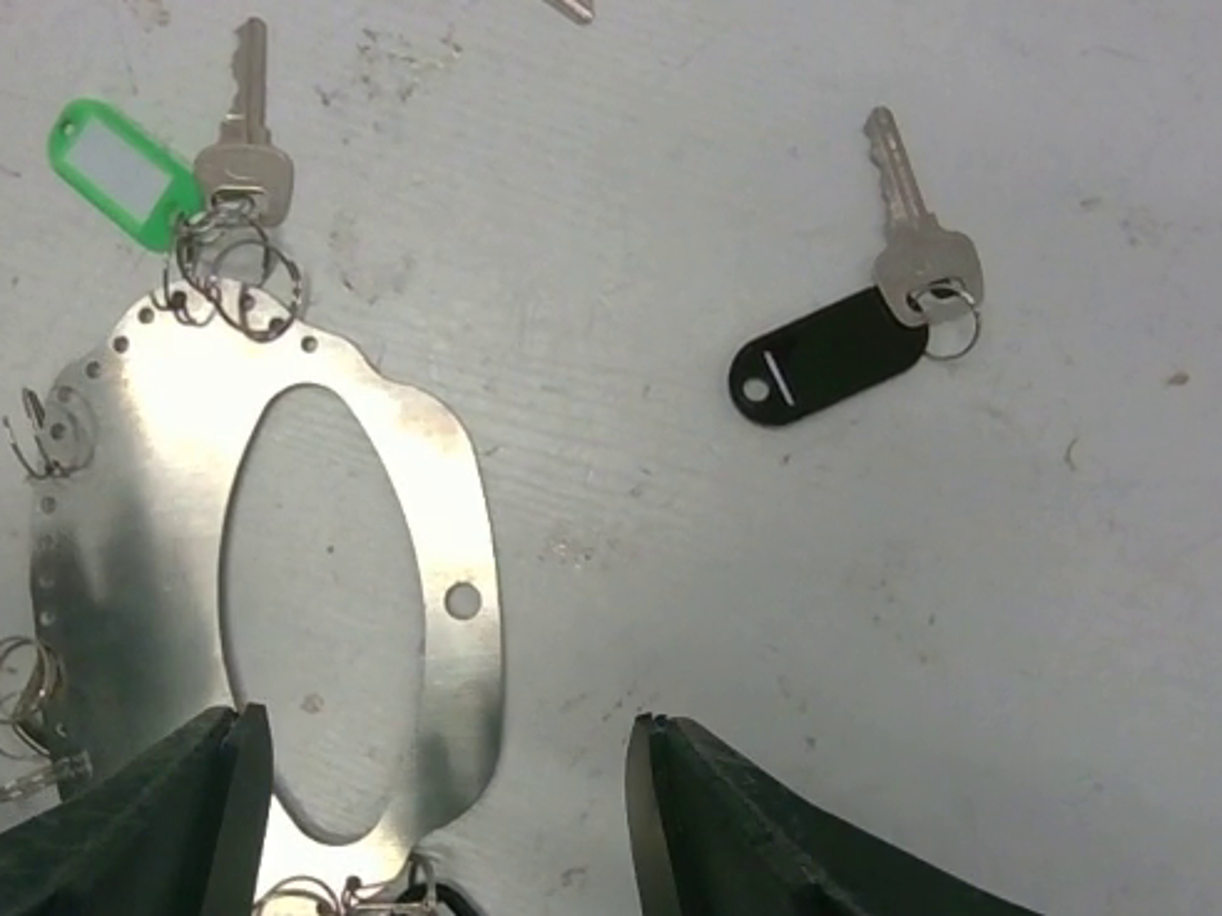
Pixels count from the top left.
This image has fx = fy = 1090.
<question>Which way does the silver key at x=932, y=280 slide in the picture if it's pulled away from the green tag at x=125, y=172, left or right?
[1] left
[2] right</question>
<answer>[2]</answer>
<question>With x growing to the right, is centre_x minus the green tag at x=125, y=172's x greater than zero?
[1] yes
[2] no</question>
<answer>[1]</answer>
